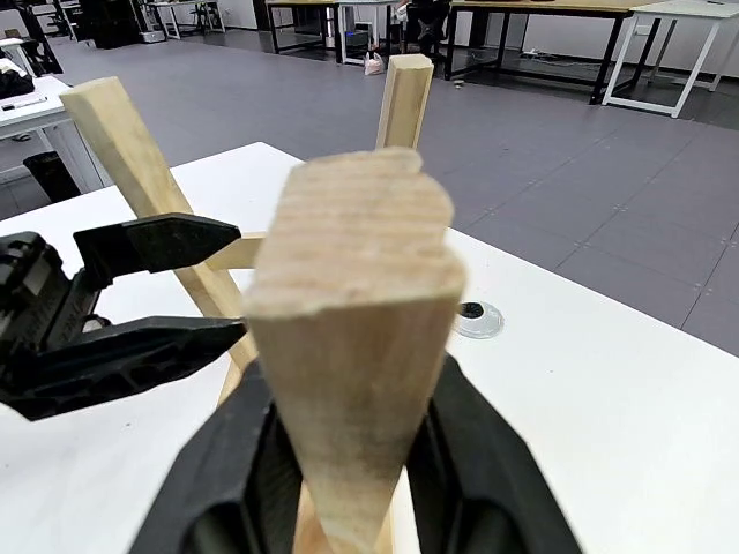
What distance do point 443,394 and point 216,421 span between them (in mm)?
42

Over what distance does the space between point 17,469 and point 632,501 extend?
17.27 inches

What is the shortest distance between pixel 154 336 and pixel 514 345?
281 mm

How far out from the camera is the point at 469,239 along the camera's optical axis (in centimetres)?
43.6

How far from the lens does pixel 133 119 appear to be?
168 mm

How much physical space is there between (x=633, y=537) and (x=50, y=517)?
381 mm

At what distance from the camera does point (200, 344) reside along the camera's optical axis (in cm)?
13.9

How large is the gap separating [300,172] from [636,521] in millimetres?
284

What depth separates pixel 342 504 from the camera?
85mm

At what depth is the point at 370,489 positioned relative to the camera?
0.08m

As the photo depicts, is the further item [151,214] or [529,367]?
[529,367]

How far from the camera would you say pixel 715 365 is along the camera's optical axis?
0.29 meters

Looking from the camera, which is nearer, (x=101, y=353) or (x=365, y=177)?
(x=365, y=177)

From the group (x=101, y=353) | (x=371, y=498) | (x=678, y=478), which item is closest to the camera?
(x=371, y=498)

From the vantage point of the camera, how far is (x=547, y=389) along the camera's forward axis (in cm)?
28.3

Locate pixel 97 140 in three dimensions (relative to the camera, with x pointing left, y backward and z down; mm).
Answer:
(115, -152, -73)

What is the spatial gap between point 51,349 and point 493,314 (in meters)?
0.32

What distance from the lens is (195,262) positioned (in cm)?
18.2

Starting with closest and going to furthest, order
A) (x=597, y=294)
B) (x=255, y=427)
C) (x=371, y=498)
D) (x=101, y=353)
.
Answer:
1. (x=255, y=427)
2. (x=371, y=498)
3. (x=101, y=353)
4. (x=597, y=294)

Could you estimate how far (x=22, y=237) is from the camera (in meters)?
0.16

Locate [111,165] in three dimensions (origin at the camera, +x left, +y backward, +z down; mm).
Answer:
(115, -160, -65)

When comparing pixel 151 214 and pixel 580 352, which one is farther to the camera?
pixel 580 352

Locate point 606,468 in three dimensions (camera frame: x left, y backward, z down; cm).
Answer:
(-16.6, -23.9, 10.9)
